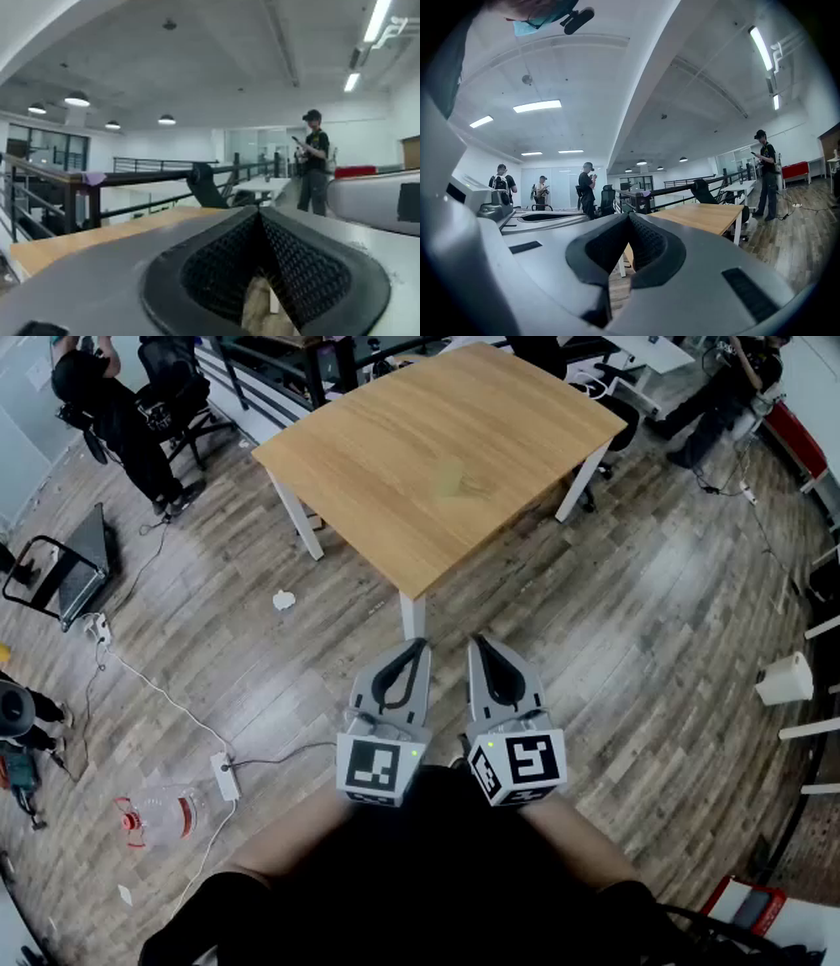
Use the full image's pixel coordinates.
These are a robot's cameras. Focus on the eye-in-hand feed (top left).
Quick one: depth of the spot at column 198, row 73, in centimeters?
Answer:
478.9 centimeters
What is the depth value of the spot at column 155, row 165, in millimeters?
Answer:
6842 millimeters
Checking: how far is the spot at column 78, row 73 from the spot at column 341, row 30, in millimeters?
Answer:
6113 millimeters
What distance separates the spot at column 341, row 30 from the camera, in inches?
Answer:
97.7 inches
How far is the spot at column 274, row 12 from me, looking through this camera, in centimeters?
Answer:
233.2 centimeters
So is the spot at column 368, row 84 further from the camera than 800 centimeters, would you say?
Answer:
No
